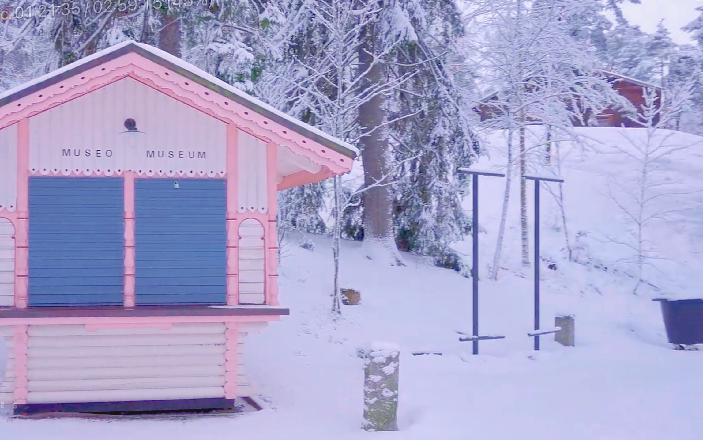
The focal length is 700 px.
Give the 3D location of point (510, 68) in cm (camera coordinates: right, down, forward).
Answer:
(391, -373, 1716)

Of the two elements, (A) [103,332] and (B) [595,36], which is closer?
(A) [103,332]

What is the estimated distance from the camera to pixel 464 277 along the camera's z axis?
16.9 meters

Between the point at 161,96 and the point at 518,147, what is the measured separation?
45.2 ft

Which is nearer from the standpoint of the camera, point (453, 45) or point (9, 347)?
point (9, 347)

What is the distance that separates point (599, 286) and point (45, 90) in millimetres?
16379

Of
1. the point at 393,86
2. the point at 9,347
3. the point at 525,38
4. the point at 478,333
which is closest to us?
the point at 9,347

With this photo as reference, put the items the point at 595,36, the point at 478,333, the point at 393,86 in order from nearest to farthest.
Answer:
the point at 478,333 < the point at 393,86 < the point at 595,36

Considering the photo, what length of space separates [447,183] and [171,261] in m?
10.5

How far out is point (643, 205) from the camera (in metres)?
19.0

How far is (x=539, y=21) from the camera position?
671 inches

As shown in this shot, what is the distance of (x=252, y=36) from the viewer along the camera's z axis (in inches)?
523

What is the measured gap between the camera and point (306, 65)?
1398 cm

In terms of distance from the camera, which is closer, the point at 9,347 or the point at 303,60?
the point at 9,347

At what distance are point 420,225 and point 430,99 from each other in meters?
3.05

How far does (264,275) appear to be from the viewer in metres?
7.59

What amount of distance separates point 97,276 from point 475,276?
6.01m

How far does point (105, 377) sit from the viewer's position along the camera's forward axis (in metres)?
7.46

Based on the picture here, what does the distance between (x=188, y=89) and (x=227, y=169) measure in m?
0.94

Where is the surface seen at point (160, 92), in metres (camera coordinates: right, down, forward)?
(-2.04, -1.37, 7.48)

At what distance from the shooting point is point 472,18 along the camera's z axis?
56.9ft

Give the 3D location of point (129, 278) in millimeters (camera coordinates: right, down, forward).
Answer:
(-2319, 615, 7286)

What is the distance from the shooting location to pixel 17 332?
716 cm
